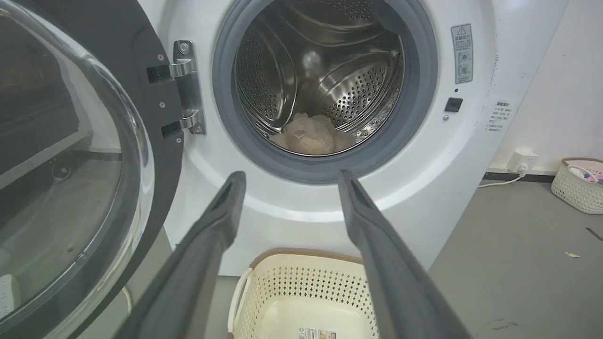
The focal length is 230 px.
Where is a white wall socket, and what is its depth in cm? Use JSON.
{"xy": [522, 157], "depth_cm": 96.9}
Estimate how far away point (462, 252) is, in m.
0.706
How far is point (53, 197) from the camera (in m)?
0.235
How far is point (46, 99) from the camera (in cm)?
18.4
